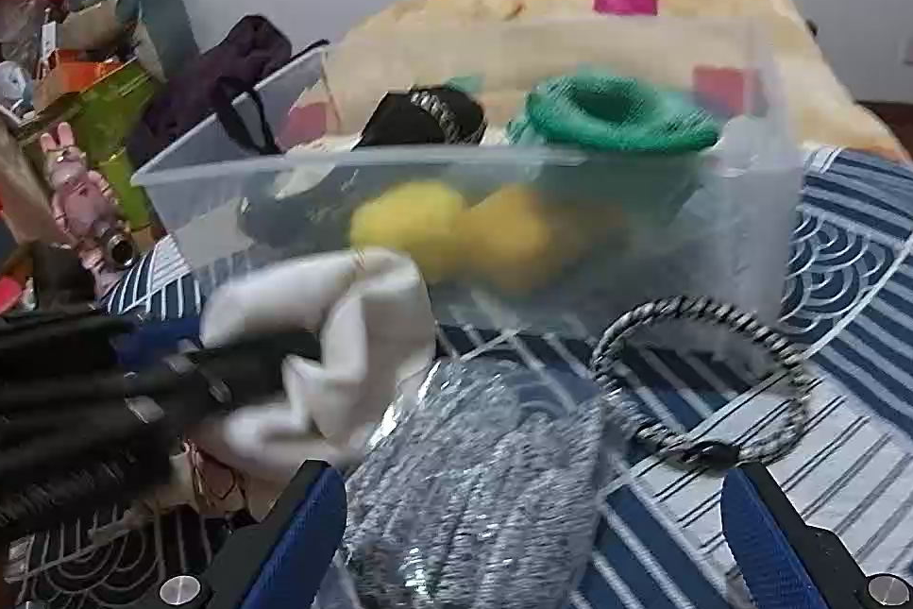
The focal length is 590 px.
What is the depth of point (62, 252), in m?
0.658
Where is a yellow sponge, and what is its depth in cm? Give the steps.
Position in the image: (417, 216)
Endpoints: (369, 201), (462, 245)
Apparent size = sqrt((462 - 369)^2 + (245 - 201)^2) = 103 px
Physical size: about 3.3 cm
Distance from the camera = focal length * physical size / apparent size = 590 * 3.3 / 103 = 18.9 cm
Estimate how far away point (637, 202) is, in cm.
14.9
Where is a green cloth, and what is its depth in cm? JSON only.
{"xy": [591, 109], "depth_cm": 15.8}
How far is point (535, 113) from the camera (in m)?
0.151
